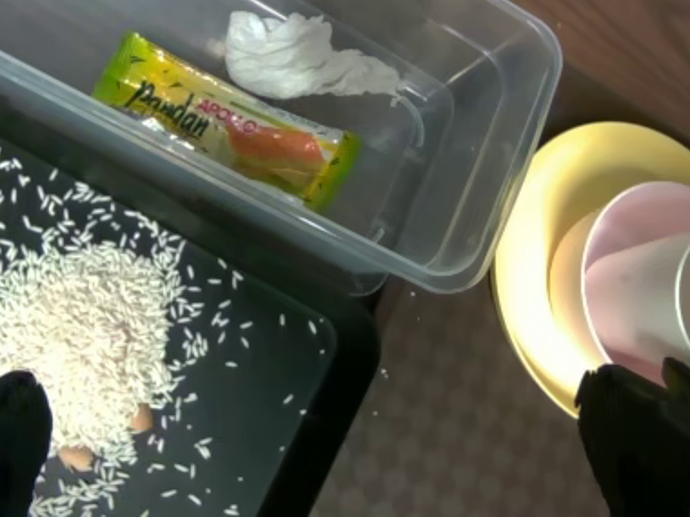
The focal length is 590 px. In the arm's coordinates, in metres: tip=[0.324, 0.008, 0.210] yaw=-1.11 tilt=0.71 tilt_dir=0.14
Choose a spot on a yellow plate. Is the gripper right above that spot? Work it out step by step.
Yellow plate: pixel (601, 156)
Spot straight below the gripper: (196, 343)
Offset right in the image ≈ 0.243 m
Offset up in the image ≈ 0.112 m
Image right, in the arm's axes = (cos(yaw), sin(yaw)) = (cos(-1.11), sin(-1.11)) = (0.445, -0.896)
Image up, in the arm's axes = (-sin(yaw), cos(yaw)) = (0.896, 0.445)
Move = offset right · image right + offset up · image up = 0.243 · (0.445, -0.896) + 0.112 · (0.896, 0.445) = (0.208, -0.168) m
Goal = tip + move = (0.324, 0.008) + (0.208, -0.168) = (0.532, -0.160) m
Length of the move = √(0.208² + (-0.168)²) = 0.267 m
Lined up (within 0.02 m)? 0.267 ≥ 0.02, so no
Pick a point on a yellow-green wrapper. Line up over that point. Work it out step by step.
Yellow-green wrapper: pixel (291, 153)
Spot straight below the gripper: (196, 343)
Offset right in the image ≈ 0.043 m
Offset up in the image ≈ 0.097 m
Image right, in the arm's axes = (cos(yaw), sin(yaw)) = (cos(-1.11), sin(-1.11)) = (0.445, -0.896)
Image up, in the arm's axes = (-sin(yaw), cos(yaw)) = (0.896, 0.445)
Move = offset right · image right + offset up · image up = 0.043 · (0.445, -0.896) + 0.097 · (0.896, 0.445) = (0.106, 0.005) m
Goal = tip + move = (0.324, 0.008) + (0.106, 0.005) = (0.430, 0.013) m
Length of the move = √(0.106² + 0.005²) = 0.106 m
Lined up already (within 0.02 m)? 0.106 ≥ 0.02, so no
